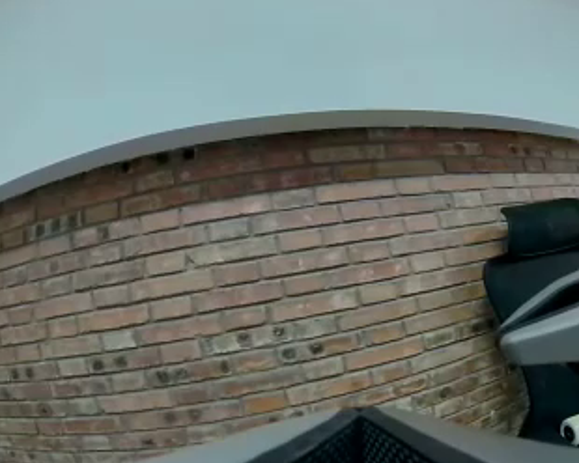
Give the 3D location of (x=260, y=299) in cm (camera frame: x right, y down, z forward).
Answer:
(-7.9, 17.8, 73.4)

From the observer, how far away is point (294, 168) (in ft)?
2.601

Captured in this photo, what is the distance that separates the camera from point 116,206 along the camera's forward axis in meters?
0.775

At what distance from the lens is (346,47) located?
693 millimetres

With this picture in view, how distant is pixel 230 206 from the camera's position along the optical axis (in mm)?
775

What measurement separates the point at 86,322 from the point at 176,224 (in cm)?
38.3

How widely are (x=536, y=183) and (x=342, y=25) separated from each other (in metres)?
0.861

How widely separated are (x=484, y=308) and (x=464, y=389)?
0.889ft

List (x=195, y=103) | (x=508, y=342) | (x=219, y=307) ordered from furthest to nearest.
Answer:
(x=219, y=307) > (x=195, y=103) > (x=508, y=342)

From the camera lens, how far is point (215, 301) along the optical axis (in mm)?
732

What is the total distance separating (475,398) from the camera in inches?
26.47

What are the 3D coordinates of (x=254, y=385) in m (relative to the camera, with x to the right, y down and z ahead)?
(-0.105, 0.408, 0.693)

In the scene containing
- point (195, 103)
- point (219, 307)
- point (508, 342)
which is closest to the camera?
point (508, 342)

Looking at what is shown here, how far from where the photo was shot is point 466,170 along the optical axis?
801 mm

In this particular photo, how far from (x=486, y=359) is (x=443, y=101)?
804 millimetres

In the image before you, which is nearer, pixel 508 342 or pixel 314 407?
pixel 508 342

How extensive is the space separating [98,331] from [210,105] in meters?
0.665

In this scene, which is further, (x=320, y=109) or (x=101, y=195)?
(x=101, y=195)

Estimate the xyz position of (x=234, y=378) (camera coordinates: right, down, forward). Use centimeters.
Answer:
(-15.9, 38.5, 69.6)

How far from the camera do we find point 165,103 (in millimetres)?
664

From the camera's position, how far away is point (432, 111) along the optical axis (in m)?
0.675

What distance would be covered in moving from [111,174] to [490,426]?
57.05 inches

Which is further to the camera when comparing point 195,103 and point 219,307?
point 219,307
